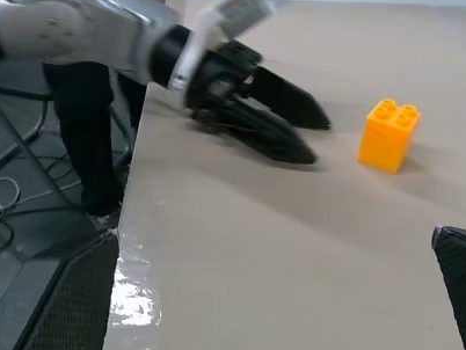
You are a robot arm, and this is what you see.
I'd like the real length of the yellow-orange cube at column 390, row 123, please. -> ~5 centimetres
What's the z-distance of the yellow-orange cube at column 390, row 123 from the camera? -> ~31 centimetres
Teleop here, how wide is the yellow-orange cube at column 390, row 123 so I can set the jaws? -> ~3 centimetres
